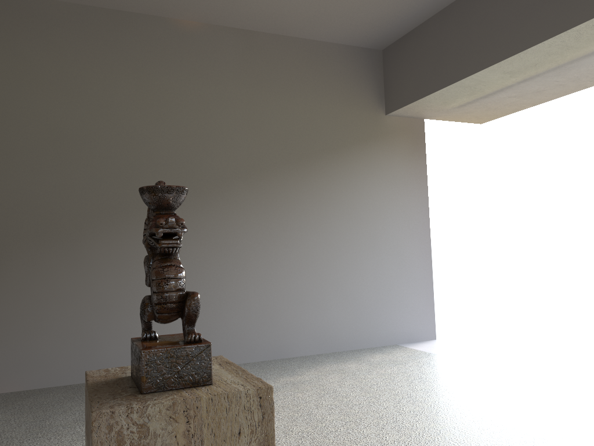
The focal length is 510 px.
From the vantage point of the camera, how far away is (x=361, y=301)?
4.98 meters

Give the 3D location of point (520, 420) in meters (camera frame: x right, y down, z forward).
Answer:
(1.19, 1.08, 2.75)

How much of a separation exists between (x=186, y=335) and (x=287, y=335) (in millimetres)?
3821

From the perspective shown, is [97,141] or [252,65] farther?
[252,65]

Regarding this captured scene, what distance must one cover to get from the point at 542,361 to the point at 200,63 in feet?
12.5

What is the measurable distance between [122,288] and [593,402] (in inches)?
132

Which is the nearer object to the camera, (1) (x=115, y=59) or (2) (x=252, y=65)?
(1) (x=115, y=59)

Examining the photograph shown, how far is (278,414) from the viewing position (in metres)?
2.99

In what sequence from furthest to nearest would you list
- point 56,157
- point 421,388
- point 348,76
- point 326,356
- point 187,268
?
point 348,76 → point 326,356 → point 187,268 → point 56,157 → point 421,388

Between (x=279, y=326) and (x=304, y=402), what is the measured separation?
4.68 ft

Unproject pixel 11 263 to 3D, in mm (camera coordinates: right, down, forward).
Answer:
(-2113, 341, 3811)

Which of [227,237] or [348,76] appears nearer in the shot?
[227,237]

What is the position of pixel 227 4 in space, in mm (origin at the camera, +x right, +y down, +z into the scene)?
(-572, -1761, 4247)

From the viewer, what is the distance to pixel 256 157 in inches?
184

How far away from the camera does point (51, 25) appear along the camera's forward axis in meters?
4.06

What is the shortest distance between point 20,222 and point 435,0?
376 centimetres

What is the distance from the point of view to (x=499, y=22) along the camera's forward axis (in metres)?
3.88

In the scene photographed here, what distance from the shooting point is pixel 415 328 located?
5.21 m

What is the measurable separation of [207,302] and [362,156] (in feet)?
6.80

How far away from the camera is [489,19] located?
3968 mm

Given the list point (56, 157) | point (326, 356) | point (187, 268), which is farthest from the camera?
point (326, 356)

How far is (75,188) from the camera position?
13.2 feet

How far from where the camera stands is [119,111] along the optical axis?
421cm
